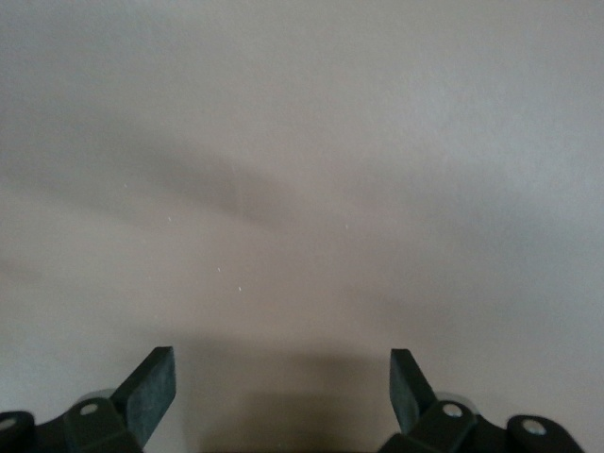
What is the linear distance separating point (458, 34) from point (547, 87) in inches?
3.10

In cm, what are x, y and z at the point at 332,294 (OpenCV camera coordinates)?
(2.5, 5.8, 32.8)

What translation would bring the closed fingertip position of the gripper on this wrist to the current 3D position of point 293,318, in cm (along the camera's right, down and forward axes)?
(-0.1, 1.9, 17.3)

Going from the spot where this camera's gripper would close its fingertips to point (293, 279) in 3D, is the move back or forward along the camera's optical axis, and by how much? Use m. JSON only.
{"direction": "forward", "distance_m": 0.158}

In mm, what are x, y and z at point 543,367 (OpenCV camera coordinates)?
(238, 137, 363)

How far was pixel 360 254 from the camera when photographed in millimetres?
314

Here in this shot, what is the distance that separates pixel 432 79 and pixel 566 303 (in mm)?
242

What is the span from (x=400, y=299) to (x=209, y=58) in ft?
0.824

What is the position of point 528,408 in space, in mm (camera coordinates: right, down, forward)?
(237, 188, 383)

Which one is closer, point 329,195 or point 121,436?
point 121,436

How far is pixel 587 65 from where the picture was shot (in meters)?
0.259

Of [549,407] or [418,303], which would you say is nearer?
[418,303]

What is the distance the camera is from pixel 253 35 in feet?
0.822

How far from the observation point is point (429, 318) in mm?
339

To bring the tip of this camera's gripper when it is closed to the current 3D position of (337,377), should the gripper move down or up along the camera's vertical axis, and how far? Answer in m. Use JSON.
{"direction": "down", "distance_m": 0.084}

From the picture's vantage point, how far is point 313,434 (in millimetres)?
395

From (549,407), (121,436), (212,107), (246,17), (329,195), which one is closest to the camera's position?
(121,436)

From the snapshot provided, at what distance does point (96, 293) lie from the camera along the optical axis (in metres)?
0.326

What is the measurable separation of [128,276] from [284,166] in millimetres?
169

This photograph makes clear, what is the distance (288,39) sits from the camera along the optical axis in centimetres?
25.2

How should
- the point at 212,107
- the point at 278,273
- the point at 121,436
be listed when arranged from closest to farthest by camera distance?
the point at 121,436, the point at 212,107, the point at 278,273

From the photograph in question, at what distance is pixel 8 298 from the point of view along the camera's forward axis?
0.327 metres

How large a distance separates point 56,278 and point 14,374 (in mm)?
126

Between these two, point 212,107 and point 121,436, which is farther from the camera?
point 212,107

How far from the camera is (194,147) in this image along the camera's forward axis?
27.9cm

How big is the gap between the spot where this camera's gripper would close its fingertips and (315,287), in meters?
0.163

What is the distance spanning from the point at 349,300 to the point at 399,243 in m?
0.069
